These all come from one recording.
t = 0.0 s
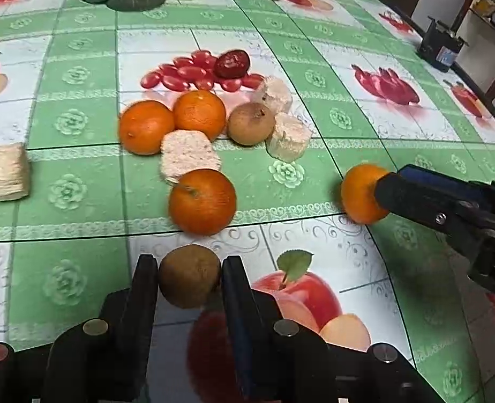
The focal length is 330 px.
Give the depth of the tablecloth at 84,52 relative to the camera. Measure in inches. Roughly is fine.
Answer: About 9 inches from the camera.
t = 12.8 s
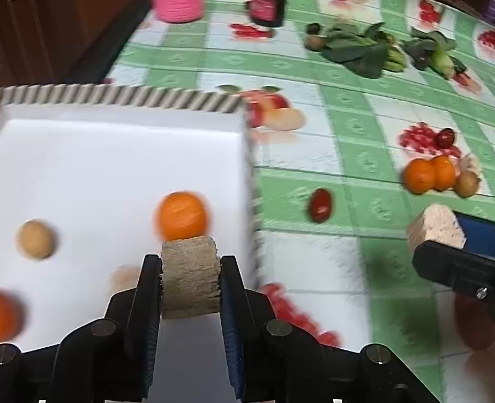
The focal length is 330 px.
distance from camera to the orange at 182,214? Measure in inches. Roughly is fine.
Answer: Estimated at 7 inches.
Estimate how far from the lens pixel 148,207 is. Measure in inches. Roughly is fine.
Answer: It's about 8 inches away.
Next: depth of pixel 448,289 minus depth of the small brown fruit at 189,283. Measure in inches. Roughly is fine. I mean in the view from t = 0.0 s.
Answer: About 3 inches.
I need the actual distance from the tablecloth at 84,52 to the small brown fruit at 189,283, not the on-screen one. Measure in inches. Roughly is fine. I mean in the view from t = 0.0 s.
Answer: Estimated: 8 inches.
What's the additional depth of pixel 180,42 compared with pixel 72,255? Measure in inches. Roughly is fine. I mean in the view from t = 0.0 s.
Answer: Roughly 5 inches farther from the camera.
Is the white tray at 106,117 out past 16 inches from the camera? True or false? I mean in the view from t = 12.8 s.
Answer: false
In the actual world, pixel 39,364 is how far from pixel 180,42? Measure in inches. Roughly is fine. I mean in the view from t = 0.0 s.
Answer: Close to 10 inches.
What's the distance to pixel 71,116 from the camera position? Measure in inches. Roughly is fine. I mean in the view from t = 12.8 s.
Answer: Roughly 10 inches from the viewpoint.
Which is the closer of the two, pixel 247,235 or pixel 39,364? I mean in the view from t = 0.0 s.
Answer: pixel 39,364
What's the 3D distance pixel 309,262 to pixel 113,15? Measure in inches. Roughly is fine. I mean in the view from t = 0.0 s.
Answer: Estimated: 11 inches.
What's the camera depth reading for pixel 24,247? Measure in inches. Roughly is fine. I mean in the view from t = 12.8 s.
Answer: Depth: 6 inches.
